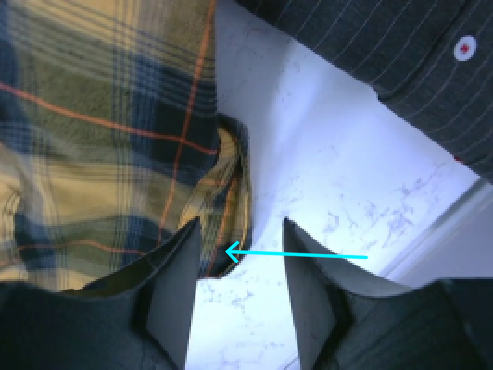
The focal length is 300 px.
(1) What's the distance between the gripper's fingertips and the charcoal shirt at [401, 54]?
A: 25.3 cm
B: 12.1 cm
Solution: B
